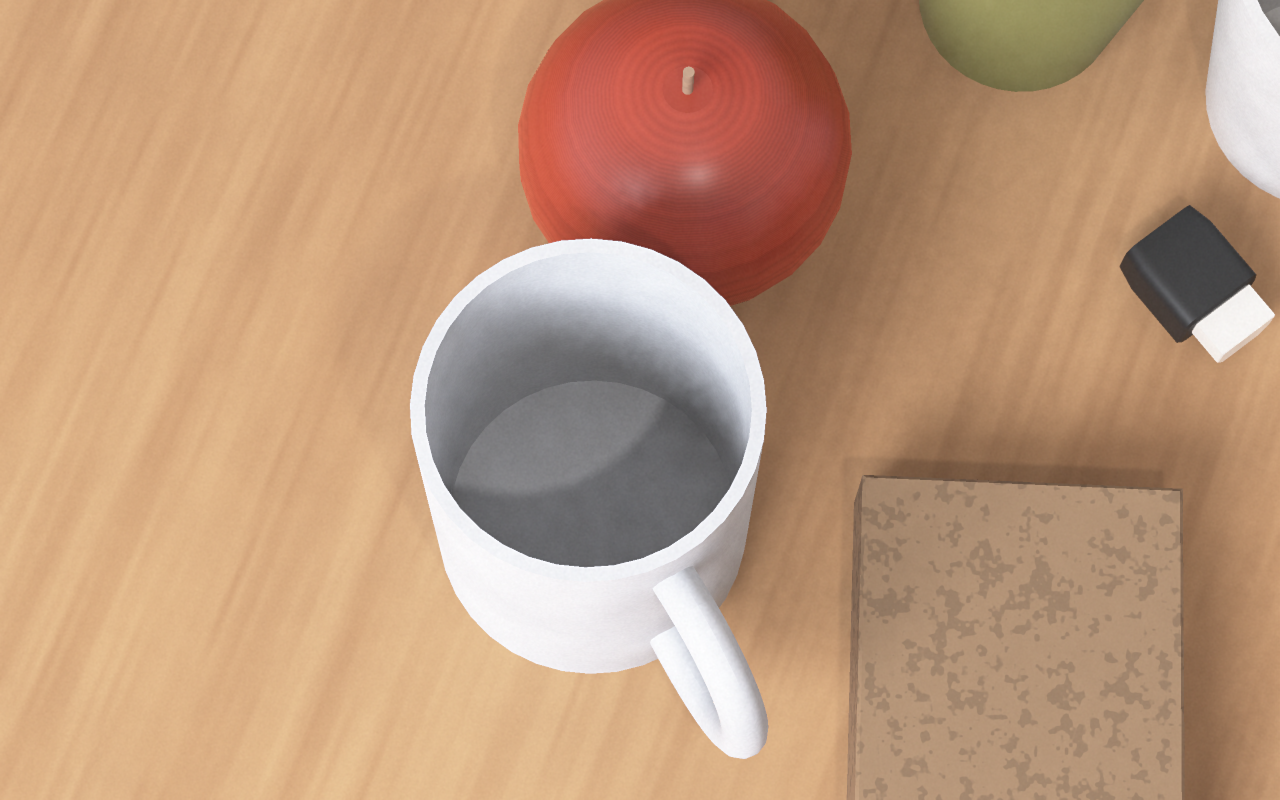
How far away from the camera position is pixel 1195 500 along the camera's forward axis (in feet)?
2.354

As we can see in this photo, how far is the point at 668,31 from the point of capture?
675 millimetres

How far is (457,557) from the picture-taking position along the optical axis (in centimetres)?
64.8

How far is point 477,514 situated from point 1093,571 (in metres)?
0.144

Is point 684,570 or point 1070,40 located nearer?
point 684,570

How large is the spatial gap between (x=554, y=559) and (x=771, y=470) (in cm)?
5.6

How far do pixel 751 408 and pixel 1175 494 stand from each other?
0.400ft

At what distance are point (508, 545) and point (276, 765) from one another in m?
0.074

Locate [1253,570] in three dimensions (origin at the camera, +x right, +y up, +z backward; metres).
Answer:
(0.145, -0.040, -0.713)

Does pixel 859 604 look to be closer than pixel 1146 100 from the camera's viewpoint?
Yes

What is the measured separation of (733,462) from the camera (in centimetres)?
69.3

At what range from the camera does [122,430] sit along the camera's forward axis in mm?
720

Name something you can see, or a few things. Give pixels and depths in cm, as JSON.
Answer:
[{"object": "plug", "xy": [1197, 284], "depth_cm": 71.4}]

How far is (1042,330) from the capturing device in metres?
0.729

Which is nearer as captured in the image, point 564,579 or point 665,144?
point 564,579

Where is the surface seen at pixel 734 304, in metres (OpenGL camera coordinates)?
(0.022, 0.022, -0.706)

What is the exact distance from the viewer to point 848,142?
694 millimetres

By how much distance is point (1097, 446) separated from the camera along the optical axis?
0.721 m
